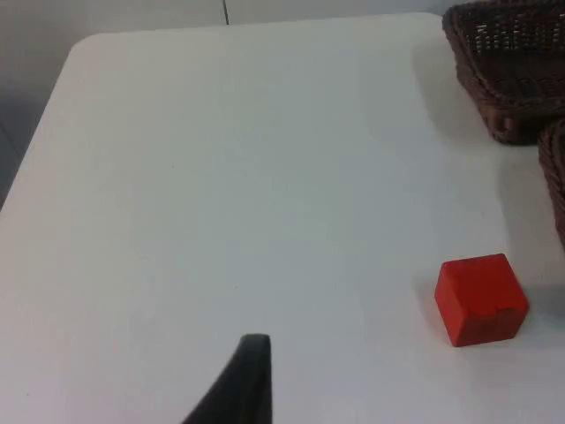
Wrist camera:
Query: please estimate depth for the point at 401,154
(Unit: inches) Roughly is fine.
Result: 22
Query: How far would I have to move to get from the point at 169,251 to the point at 93,322 in a straight line (inches)? Roughly is fine.
Result: 4
Query: Can you tell if the point at 241,24 is more than 18 inches away from the camera? Return a boolean.
Result: True
